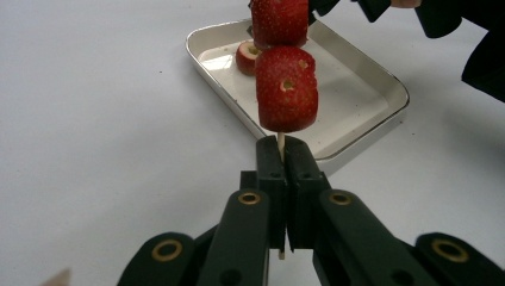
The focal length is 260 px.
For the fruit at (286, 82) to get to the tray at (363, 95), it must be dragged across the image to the right.
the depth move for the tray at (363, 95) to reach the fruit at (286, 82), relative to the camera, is closer
